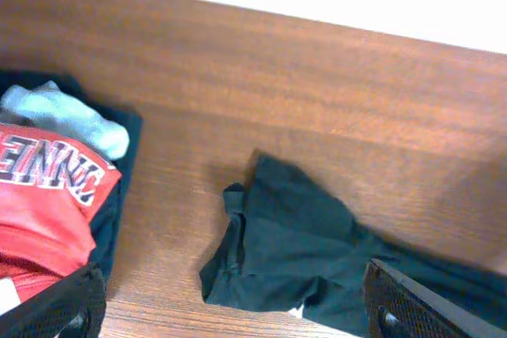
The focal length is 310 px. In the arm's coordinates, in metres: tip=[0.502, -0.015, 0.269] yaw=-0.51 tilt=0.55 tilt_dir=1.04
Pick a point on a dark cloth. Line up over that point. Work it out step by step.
Dark cloth: pixel (297, 249)
Where the gripper would land: (232, 220)
Gap right in the picture ~ 0.072 m
Gap up in the picture ~ -0.031 m
Picture right, in the arm's axes = (cos(yaw), sin(yaw)) = (cos(-0.51), sin(-0.51)) = (0.873, -0.488)
Picture up, in the arm's axes = (-sin(yaw), cos(yaw)) = (0.488, 0.873)
Move = gap right * picture right + gap up * picture up = 0.072 * (0.873, -0.488) + (-0.031) * (0.488, 0.873) = (0.048, -0.062) m
Target = tip + move = (0.502, -0.015) + (0.048, -0.062) = (0.550, -0.077) m
Distance to move = sqrt(0.048**2 + (-0.062)**2) = 0.078 m
Lined up to begin with (within 0.02 m)? 0.078 >= 0.02, so no
